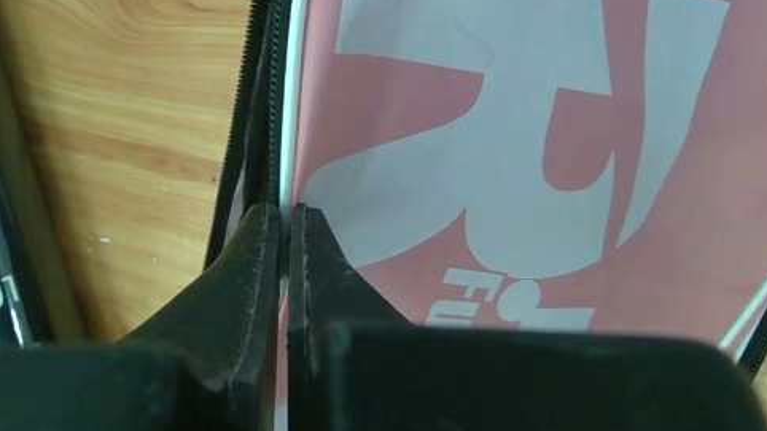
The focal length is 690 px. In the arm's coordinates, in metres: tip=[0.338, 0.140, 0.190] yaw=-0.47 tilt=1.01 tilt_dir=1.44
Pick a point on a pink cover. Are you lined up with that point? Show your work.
Pink cover: pixel (635, 16)
Spot straight below the gripper: (459, 197)
Error right in the image ≈ 0.074 m
Error up in the image ≈ 0.049 m
Image right, in the arm's axes = (cos(yaw), sin(yaw)) = (cos(-0.47), sin(-0.47)) = (0.892, -0.453)
Image up, in the arm's axes = (-sin(yaw), cos(yaw)) = (0.453, 0.892)
Move = error right × image right + error up × image up = 0.074 × (0.892, -0.453) + 0.049 × (0.453, 0.892) = (0.088, 0.010) m
New position = tip + move = (0.338, 0.140) + (0.088, 0.010) = (0.426, 0.150) m
Distance to move = √(0.088² + 0.010²) = 0.089 m
Lined up (within 0.02 m)? 0.089 ≥ 0.02, so no
